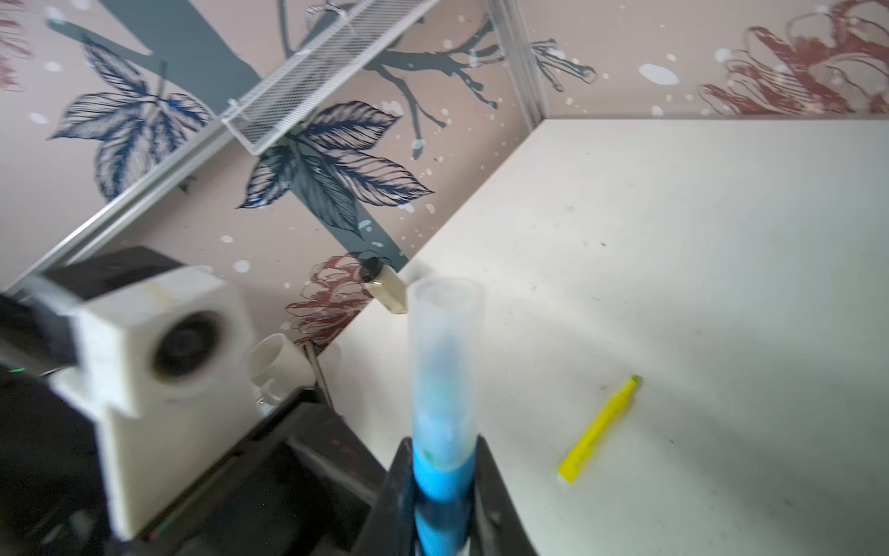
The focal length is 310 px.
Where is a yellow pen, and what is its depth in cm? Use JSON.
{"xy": [601, 429], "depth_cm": 29.9}
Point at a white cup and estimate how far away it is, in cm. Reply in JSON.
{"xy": [274, 366], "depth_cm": 49.6}
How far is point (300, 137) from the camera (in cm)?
54.6
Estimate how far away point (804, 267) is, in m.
0.302
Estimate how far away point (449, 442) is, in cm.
6.7
